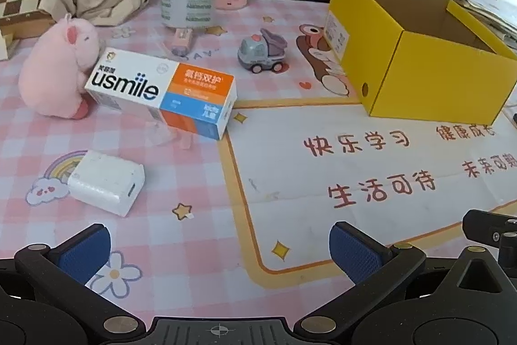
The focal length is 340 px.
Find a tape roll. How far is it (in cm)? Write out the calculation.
Pixel: (187, 9)
Edges: (160, 10), (215, 11)
Span in pixels = √((215 − 160)² + (11 − 10)²) = 55 px
Actual span ≈ 8.0 cm
Depth = focal length × actual span / span in pixels = 340 × 8.0 / 55 = 49.5 cm
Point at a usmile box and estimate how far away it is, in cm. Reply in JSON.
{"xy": [161, 95], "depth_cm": 31.3}
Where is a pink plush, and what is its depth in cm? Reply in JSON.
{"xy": [55, 70], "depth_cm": 30.3}
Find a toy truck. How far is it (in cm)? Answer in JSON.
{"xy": [262, 53], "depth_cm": 41.2}
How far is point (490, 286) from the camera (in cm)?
6.3
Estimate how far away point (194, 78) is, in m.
0.32
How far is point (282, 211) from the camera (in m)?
0.28
